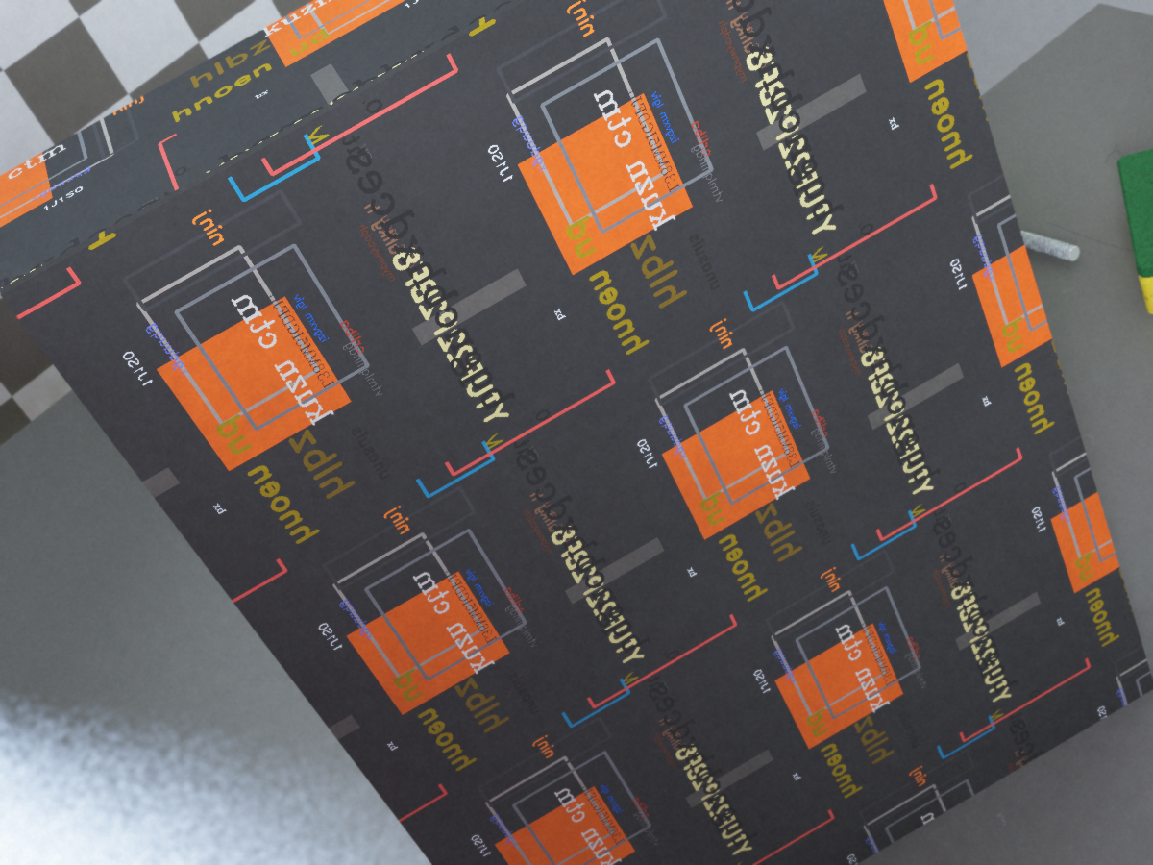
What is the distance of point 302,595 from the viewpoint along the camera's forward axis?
15.60 inches

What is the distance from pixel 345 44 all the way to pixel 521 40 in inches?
1.50

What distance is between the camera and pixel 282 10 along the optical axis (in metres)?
0.96

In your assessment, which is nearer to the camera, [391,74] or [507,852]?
[391,74]

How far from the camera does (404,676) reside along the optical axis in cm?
41.8

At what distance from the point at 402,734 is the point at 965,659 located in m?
0.16

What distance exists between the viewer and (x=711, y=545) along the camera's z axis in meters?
0.43

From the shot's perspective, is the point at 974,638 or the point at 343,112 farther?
the point at 974,638

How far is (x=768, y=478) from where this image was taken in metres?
0.42

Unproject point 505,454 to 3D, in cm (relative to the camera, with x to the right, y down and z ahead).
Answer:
(-1.6, 0.5, 39.5)

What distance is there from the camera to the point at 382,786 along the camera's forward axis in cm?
43.3

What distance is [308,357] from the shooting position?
0.37m

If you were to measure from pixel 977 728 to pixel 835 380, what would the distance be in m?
0.14

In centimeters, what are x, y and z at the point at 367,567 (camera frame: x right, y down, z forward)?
(-4.7, 3.0, 39.8)

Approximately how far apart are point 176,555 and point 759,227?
0.44 metres

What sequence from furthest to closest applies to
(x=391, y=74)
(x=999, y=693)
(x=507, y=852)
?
(x=999, y=693), (x=507, y=852), (x=391, y=74)

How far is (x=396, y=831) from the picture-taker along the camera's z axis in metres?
0.59

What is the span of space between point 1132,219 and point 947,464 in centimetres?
23.5

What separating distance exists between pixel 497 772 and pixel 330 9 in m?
0.19

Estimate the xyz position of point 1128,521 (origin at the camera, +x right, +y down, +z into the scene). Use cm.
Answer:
(17.6, 2.8, 56.4)

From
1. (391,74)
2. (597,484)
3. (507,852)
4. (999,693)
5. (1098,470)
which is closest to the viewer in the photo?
(391,74)

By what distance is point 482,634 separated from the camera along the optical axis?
41.9 centimetres
